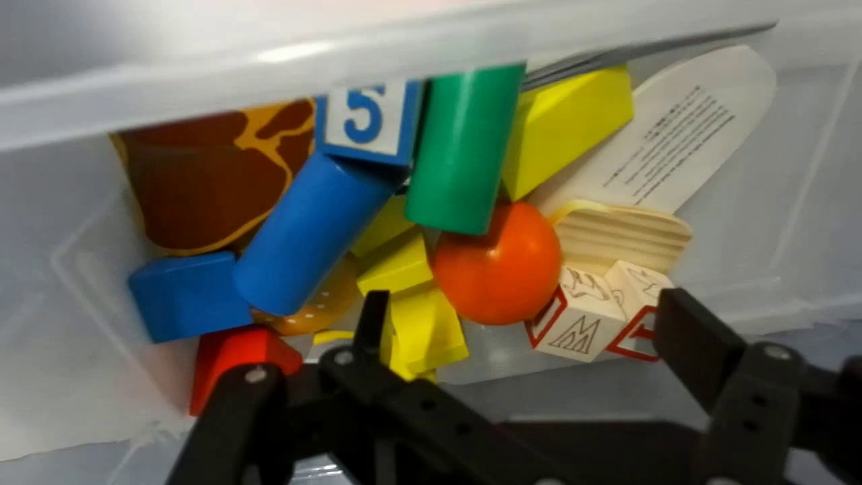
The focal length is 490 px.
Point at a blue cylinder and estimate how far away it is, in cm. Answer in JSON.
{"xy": [333, 199], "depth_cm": 15.7}
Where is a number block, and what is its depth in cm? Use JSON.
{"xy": [366, 122], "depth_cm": 14.4}
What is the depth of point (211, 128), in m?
0.17
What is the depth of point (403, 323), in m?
0.23
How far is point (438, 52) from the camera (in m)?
0.07
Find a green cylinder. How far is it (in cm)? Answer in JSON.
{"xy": [471, 102], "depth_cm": 14.5}
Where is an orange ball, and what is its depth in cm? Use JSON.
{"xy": [495, 268], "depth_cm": 18.4}
